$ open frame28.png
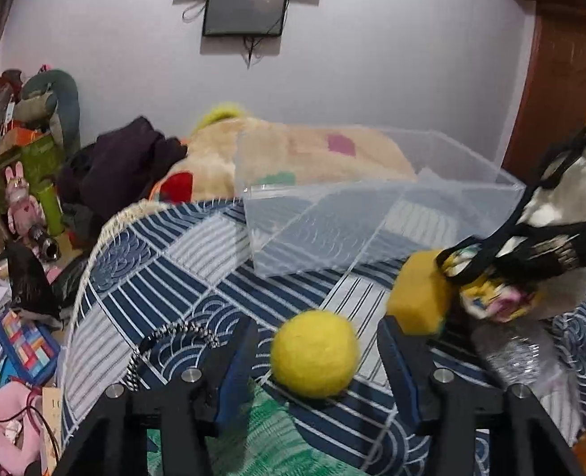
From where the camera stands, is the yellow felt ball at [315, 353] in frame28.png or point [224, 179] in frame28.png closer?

The yellow felt ball at [315, 353] in frame28.png.

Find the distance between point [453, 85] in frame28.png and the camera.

142.2 centimeters.

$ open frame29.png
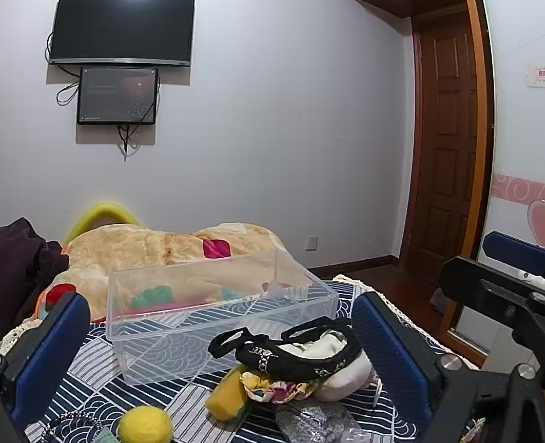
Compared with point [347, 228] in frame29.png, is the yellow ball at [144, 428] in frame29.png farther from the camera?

No.

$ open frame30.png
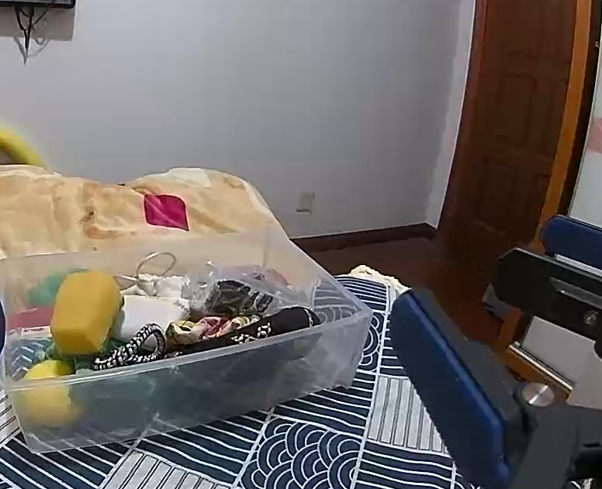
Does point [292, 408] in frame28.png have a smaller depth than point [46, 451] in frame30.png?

Yes.

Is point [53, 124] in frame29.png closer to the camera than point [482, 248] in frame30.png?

Yes.

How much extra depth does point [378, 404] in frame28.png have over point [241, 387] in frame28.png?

4.7 centimeters.

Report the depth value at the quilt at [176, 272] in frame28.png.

21.0 centimeters.

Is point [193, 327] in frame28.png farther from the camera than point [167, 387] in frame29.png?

No.

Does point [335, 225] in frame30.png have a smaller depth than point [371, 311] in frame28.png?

No.

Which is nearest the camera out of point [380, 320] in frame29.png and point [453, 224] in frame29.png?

Point [380, 320] in frame29.png.

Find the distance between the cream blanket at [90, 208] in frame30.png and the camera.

77.7 centimeters.

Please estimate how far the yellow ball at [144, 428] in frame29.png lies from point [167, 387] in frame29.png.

8.6 centimeters.

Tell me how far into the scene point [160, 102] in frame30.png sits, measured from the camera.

155.4 centimeters.

